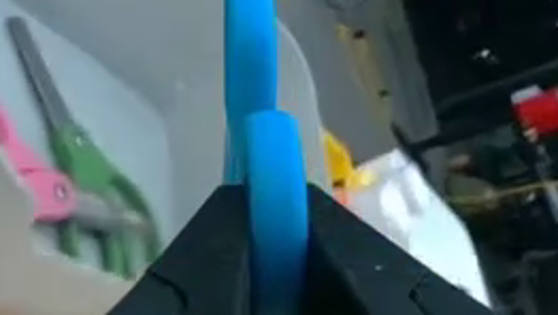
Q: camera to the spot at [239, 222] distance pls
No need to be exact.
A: 0.09 metres.
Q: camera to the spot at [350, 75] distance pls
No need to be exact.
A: 4.36 metres.
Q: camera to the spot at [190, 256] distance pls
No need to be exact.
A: 0.08 metres.
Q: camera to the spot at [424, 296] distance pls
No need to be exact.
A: 0.07 metres.
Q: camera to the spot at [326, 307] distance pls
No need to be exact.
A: 0.08 metres.
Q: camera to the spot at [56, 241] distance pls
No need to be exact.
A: 0.25 metres.
